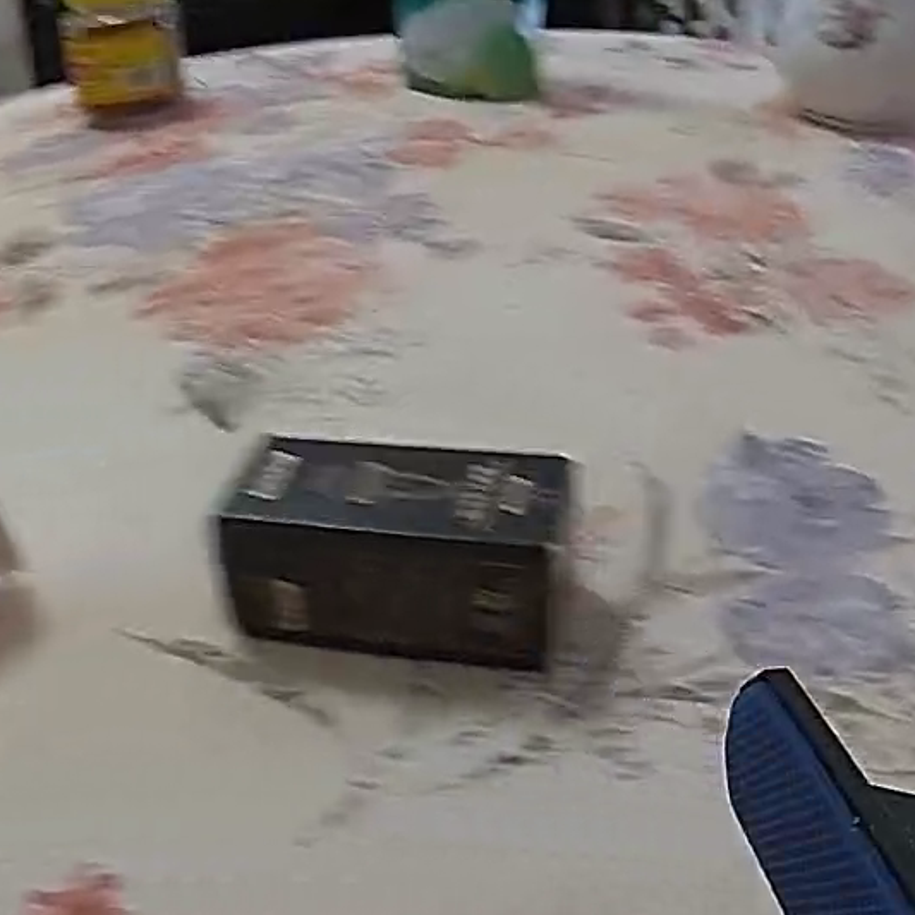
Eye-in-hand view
### Could the gripper sweep through the whole right half of the photo and hit the yellow jar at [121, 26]?
no

### Does dragging the yellow jar leftward take it away from the middle of the image?
yes

